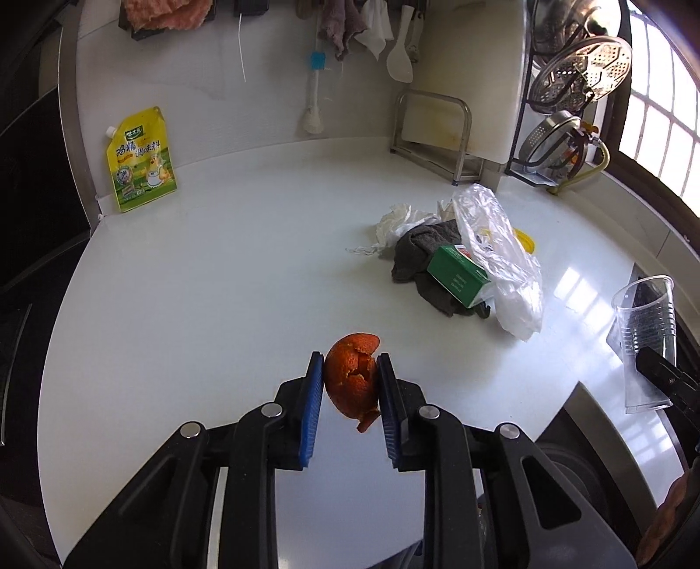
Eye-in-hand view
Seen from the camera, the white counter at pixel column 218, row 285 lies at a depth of 232mm.
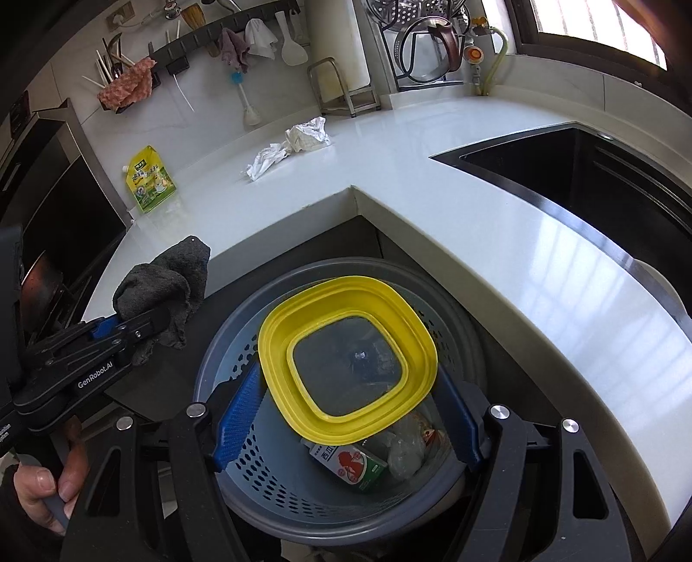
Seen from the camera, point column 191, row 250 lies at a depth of 177mm.
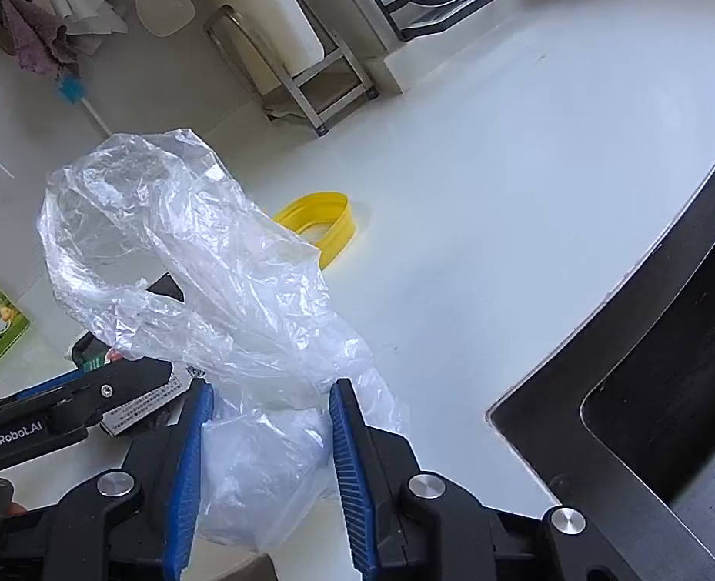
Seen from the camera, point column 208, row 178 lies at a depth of 132mm.
